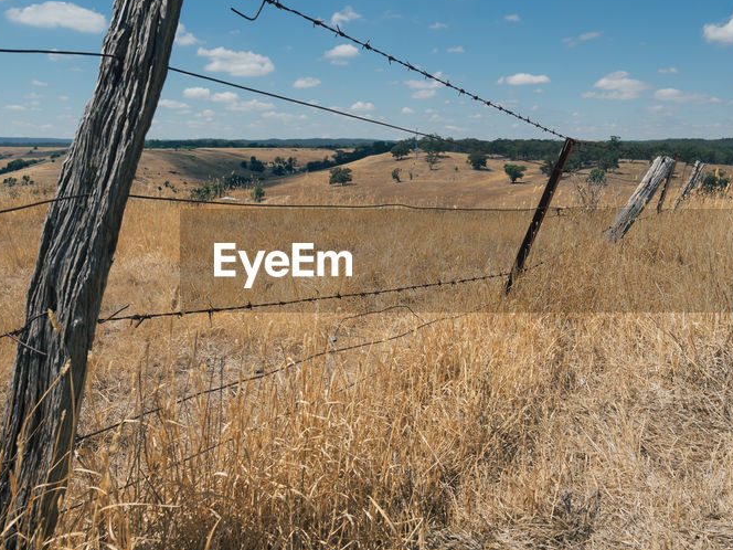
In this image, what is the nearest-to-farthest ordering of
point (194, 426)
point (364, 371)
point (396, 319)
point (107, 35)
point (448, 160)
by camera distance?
point (107, 35) < point (194, 426) < point (364, 371) < point (396, 319) < point (448, 160)

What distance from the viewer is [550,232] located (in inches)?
309

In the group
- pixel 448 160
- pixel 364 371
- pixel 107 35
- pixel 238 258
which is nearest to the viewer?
pixel 107 35

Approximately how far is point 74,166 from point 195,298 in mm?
5007

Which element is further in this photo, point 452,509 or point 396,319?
point 396,319

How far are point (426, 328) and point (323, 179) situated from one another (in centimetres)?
2405

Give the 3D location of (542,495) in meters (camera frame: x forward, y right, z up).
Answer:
(3.07, 0.91, -1.13)

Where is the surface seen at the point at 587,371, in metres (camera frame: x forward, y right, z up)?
(4.51, 1.69, -0.73)

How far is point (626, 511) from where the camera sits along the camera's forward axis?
303 centimetres

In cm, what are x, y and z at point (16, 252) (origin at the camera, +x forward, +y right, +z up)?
(887, -503, 34)

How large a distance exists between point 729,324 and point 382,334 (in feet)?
9.18

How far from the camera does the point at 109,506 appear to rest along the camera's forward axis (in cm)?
191

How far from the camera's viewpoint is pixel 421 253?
874 cm

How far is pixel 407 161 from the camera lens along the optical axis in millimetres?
36815

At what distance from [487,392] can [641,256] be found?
3.91 metres

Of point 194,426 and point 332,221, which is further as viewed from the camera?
point 332,221

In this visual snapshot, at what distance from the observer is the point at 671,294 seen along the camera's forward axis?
5.25 m

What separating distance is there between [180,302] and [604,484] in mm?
4895

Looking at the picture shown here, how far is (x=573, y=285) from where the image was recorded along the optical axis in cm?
554

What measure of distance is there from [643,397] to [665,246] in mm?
3495

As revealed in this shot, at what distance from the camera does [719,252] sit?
19.0 feet

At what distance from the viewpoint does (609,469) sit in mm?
3319
